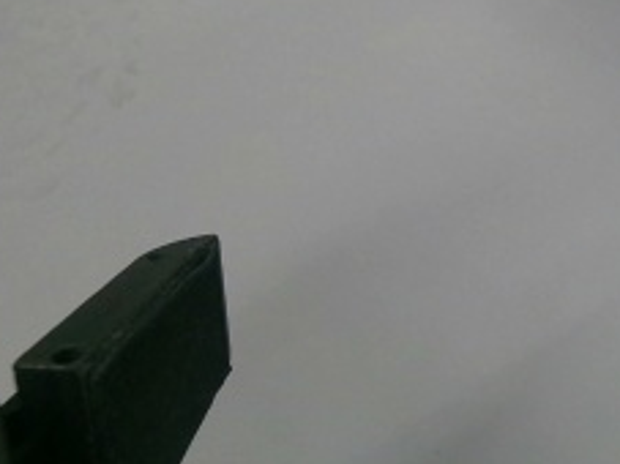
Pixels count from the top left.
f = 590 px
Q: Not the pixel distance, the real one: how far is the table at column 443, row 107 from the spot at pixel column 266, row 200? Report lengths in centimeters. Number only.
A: 8
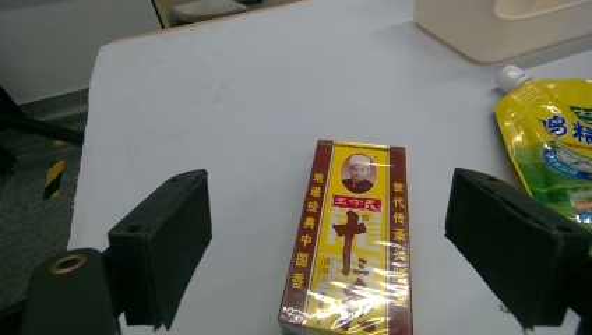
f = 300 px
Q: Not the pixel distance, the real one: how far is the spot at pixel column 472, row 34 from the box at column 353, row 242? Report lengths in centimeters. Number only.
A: 25
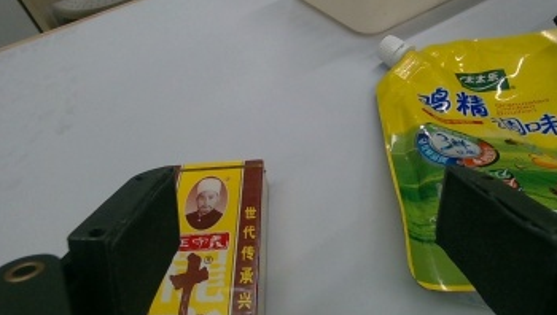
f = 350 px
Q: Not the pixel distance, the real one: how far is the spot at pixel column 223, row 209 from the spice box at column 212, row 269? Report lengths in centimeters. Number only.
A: 3
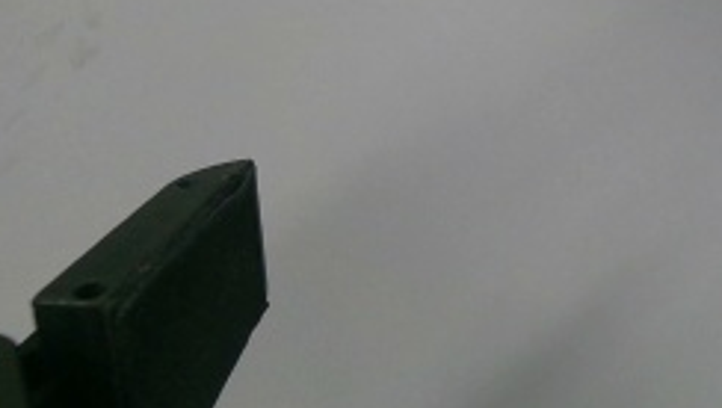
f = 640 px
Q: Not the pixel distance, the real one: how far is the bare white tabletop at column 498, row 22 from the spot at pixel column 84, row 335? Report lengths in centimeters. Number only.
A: 18
